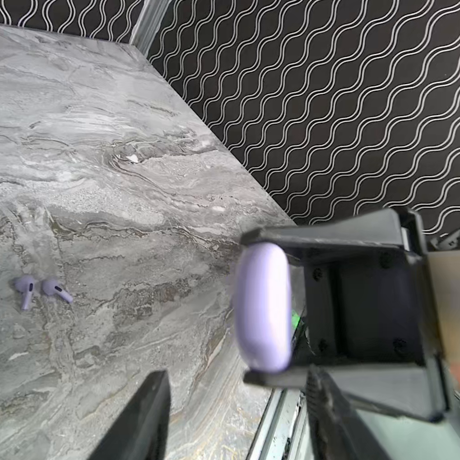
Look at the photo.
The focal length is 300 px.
Planning a pinch grasp: is the lilac case narrower than the 2in finger gap? Answer yes or no.
Yes

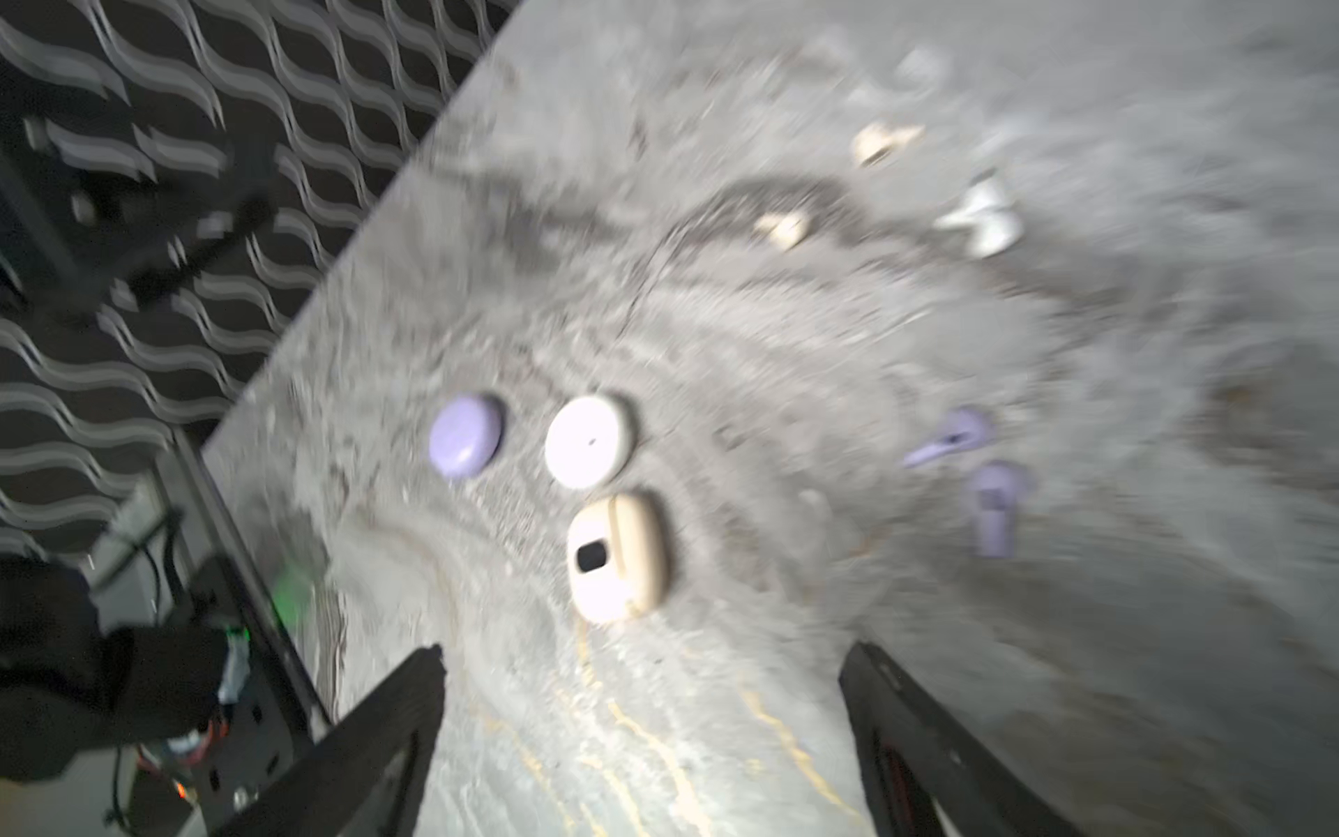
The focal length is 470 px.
Planning a pinch grasp: is the cream case at pixel <618, 555> narrower than the 1in finger gap? Answer yes or no.
No

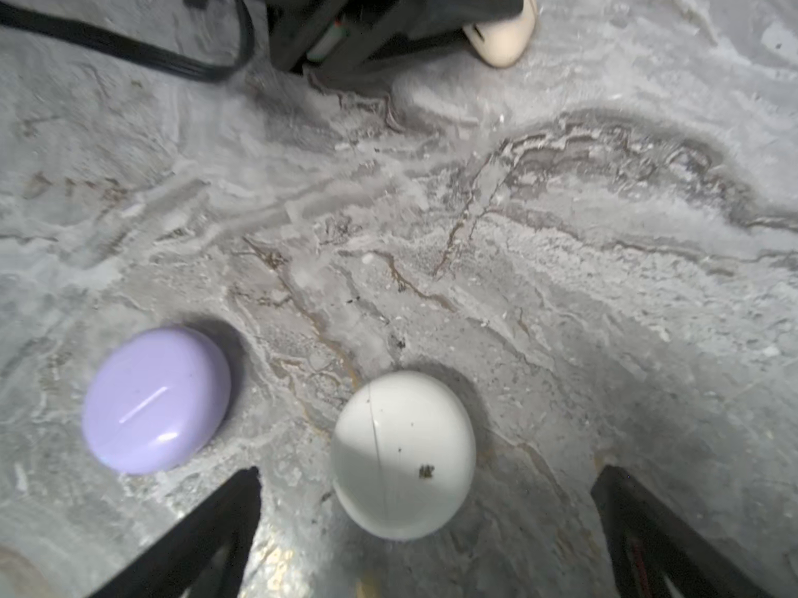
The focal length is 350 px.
Planning a pinch grasp: is the white case at pixel <402, 452> narrower than the 4in finger gap? Answer yes or no.
Yes

